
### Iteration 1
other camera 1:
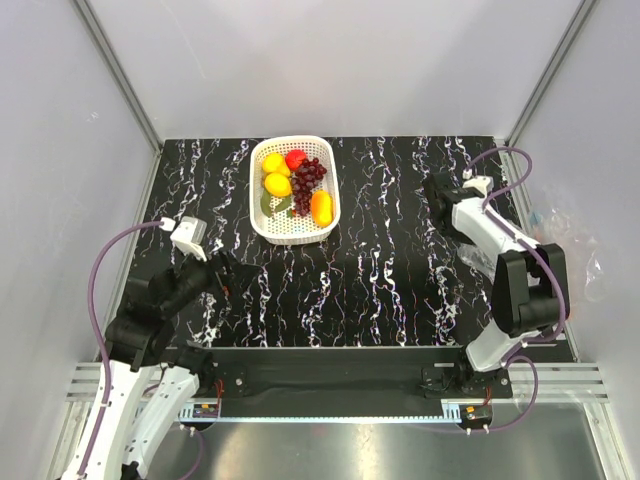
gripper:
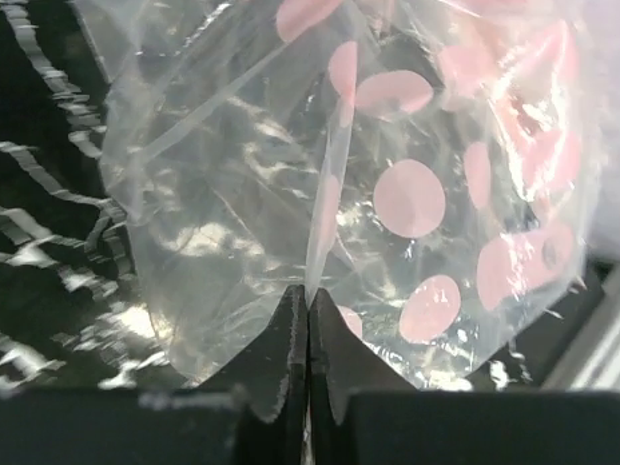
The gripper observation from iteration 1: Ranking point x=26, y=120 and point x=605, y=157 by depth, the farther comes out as point x=605, y=157.
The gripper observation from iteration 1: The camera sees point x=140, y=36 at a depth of 21.9 centimetres.

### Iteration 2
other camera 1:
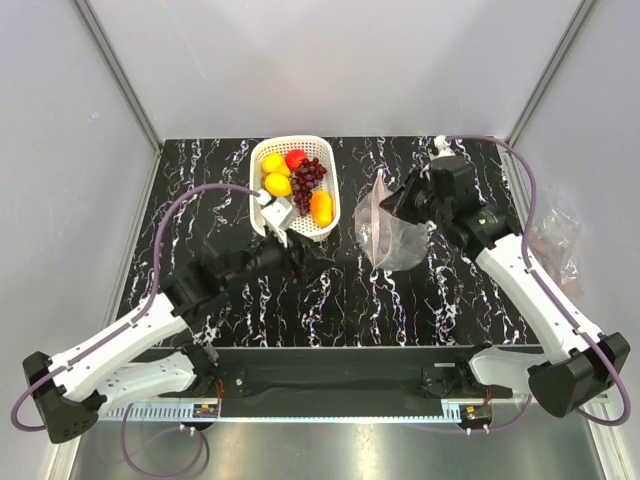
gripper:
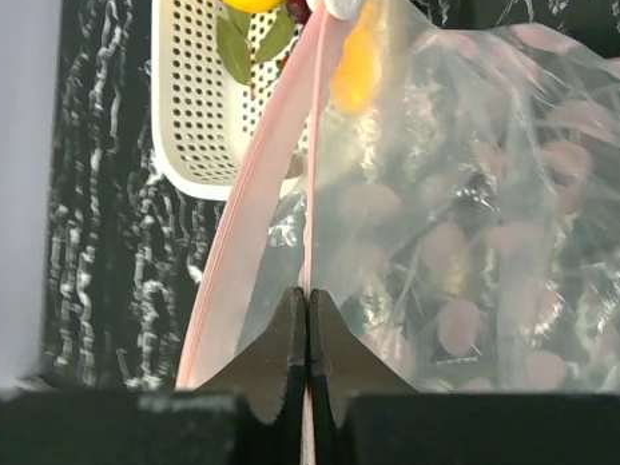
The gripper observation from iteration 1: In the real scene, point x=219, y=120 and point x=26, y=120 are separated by 7.7 centimetres, point to point.
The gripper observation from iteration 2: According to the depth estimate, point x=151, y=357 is 61.3 centimetres from the camera.
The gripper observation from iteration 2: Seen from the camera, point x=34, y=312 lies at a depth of 79.9 centimetres.
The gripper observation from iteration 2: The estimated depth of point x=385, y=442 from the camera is 3.3 centimetres.
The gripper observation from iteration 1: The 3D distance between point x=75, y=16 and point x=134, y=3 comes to 2.4 centimetres.
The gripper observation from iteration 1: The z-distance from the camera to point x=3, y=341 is 20.6 centimetres.
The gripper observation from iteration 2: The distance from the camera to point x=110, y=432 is 3.3 centimetres.
